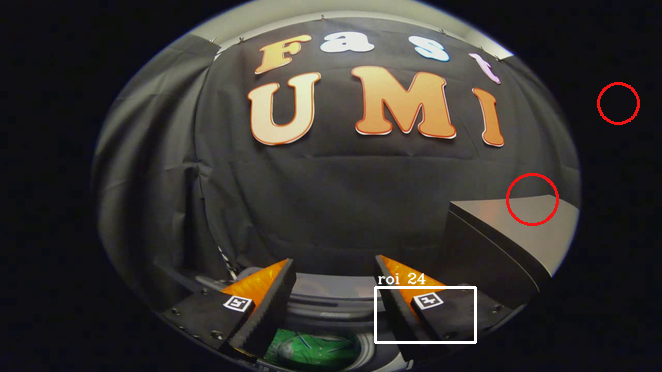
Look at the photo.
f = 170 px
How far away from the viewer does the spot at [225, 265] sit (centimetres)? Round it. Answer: approximately 63 cm
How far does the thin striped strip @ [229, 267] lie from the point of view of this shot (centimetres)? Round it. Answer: approximately 64 cm
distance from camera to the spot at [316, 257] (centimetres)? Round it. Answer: approximately 63 cm
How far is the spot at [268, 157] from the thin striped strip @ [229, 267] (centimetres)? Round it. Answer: approximately 64 cm
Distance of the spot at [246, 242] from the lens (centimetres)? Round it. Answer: approximately 67 cm
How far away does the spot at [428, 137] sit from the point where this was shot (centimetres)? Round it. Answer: approximately 46 cm
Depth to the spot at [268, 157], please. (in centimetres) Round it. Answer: approximately 57 cm
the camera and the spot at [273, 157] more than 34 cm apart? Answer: yep
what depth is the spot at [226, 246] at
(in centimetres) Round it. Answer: approximately 61 cm
